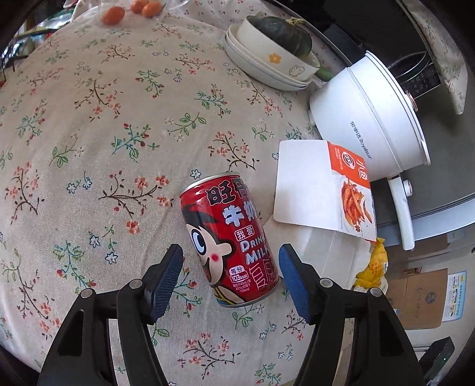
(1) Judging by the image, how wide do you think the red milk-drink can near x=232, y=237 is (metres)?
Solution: 0.047 m
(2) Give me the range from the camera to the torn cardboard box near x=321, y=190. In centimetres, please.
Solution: 18.3 cm
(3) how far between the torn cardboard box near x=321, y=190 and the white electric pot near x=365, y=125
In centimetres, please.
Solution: 14.2 cm
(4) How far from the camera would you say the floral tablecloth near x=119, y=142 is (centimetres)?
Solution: 13.3 cm
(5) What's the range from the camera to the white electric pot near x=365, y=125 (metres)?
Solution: 0.201 m
